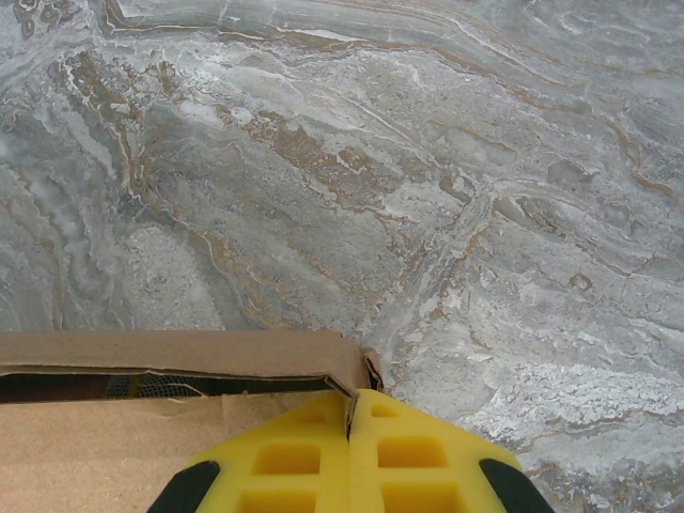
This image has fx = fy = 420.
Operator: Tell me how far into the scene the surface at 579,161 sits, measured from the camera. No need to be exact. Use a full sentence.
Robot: The camera sees the surface at 579,161 at a depth of 30cm.
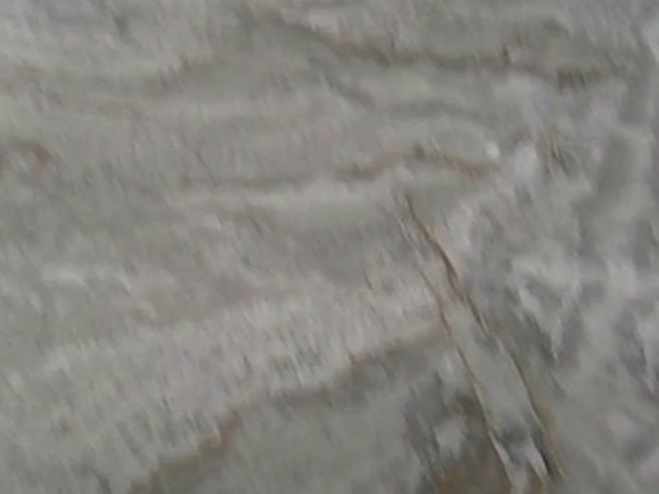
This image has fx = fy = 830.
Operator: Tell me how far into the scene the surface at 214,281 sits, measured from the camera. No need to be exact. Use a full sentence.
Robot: The camera sees the surface at 214,281 at a depth of 19cm.
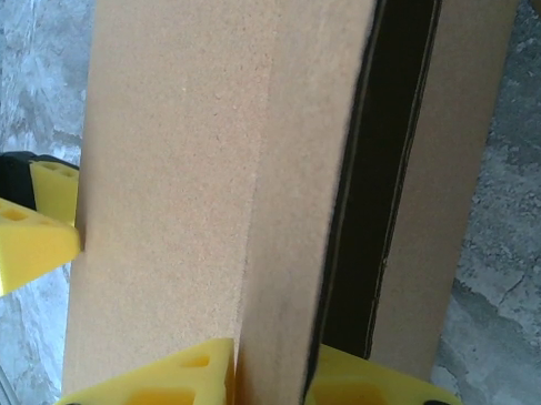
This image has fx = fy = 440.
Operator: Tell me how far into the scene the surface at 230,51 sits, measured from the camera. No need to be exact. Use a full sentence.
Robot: The camera sees the surface at 230,51 at a depth of 15cm.
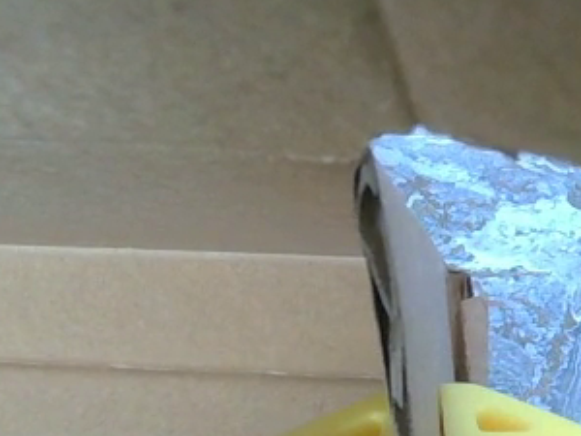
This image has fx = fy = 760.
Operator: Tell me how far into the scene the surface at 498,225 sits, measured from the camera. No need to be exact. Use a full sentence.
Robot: The camera sees the surface at 498,225 at a depth of 26cm.
